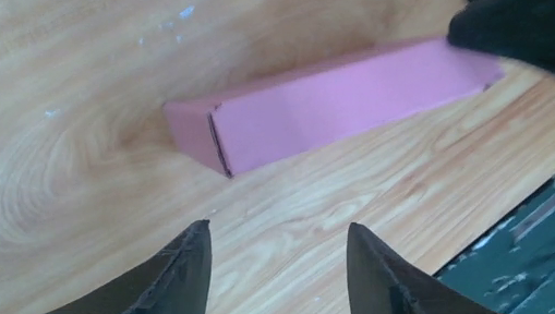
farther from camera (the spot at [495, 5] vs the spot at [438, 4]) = the spot at [438, 4]
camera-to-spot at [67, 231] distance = 8.7 in
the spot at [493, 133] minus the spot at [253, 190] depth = 2.5 in
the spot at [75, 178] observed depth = 8.7 in
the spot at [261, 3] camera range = 9.8 in
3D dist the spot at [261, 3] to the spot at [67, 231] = 5.8 in
